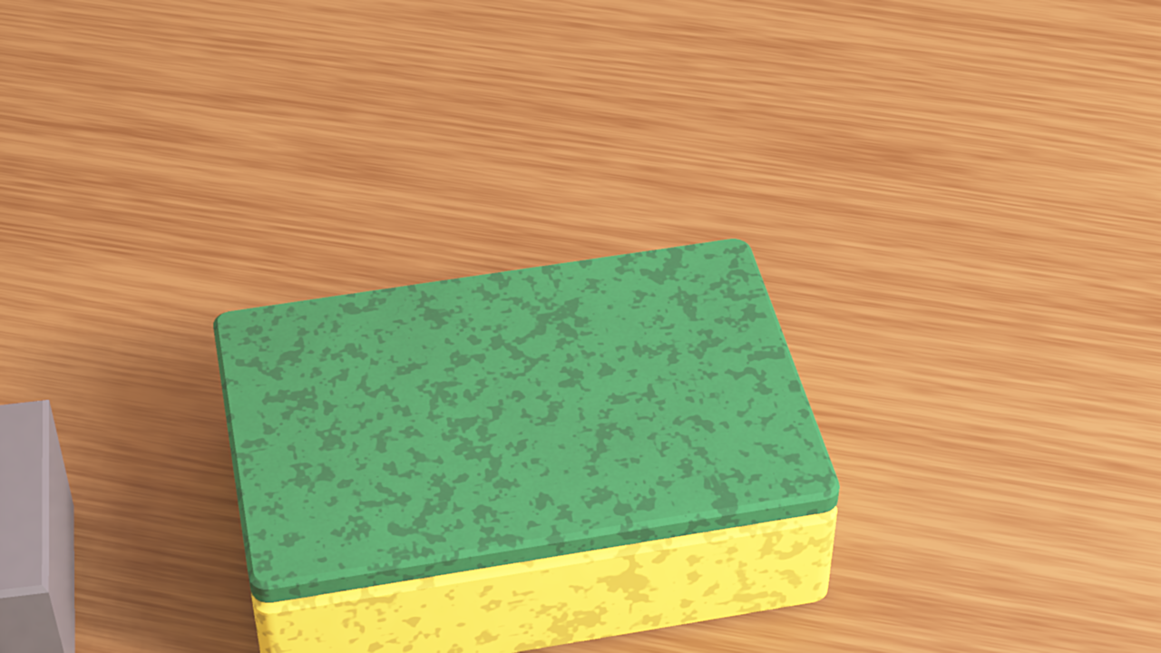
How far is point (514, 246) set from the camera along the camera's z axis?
21.14 inches

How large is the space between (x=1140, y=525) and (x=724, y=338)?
0.307ft

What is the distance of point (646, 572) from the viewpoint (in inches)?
17.56

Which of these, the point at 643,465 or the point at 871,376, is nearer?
the point at 643,465

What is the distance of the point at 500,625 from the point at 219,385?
96mm

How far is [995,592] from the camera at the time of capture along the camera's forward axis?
0.47 meters

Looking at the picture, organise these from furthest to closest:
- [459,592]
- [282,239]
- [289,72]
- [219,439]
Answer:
[289,72], [282,239], [219,439], [459,592]

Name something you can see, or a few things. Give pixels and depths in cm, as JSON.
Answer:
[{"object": "sponge", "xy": [524, 457], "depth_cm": 44.7}]

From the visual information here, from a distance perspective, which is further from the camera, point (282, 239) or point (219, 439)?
point (282, 239)

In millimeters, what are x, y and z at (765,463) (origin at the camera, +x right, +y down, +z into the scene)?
(35, 26, 446)

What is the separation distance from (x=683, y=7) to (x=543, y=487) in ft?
0.64

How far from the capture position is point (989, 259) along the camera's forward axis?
1.752ft

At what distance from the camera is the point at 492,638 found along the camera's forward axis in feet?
1.48

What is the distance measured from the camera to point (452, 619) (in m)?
0.44

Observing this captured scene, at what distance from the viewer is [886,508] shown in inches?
19.01

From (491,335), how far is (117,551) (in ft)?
0.28

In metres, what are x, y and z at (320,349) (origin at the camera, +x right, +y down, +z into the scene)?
(-0.051, 0.005, 0.467)

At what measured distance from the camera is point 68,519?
470 millimetres
